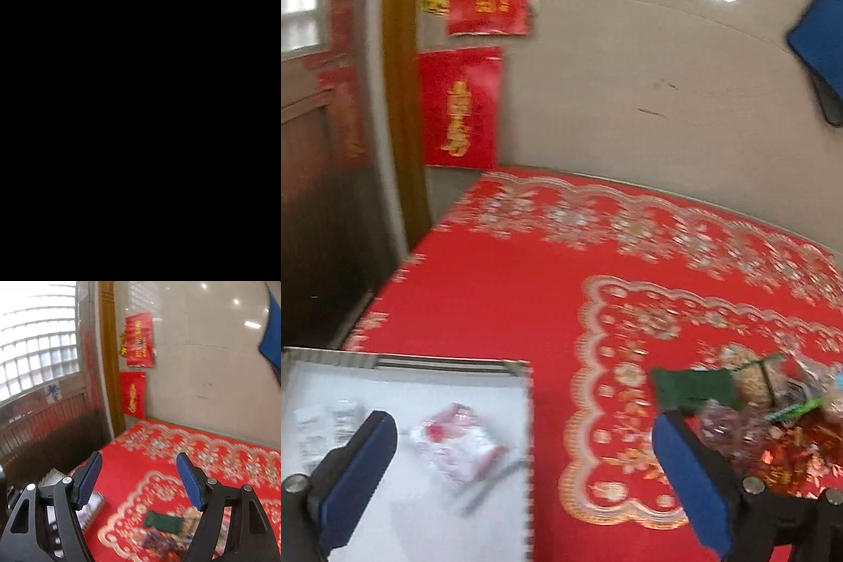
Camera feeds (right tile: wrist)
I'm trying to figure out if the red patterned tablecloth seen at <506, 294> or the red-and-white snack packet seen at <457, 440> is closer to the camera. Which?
The red-and-white snack packet, it seems.
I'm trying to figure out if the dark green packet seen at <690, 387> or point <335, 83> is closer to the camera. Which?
The dark green packet seen at <690, 387>, it seems.
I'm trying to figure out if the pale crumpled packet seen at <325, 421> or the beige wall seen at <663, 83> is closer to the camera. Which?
The pale crumpled packet, it seems.
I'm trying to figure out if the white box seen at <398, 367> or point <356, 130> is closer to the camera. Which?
The white box seen at <398, 367>, it seems.
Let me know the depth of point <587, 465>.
That's 22.8 cm.
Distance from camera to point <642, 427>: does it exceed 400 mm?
no
